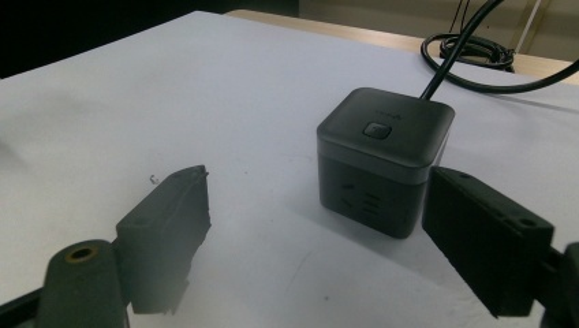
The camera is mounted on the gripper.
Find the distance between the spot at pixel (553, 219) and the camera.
About 16.9 cm

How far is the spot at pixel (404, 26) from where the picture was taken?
About 137.4 cm

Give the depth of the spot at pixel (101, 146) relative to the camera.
About 26.6 cm

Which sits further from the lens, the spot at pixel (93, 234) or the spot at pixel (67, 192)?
The spot at pixel (67, 192)

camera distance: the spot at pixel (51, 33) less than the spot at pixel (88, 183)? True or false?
False

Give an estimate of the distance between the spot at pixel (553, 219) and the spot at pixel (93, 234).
About 28.1 cm

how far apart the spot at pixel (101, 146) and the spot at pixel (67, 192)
About 5.5 cm

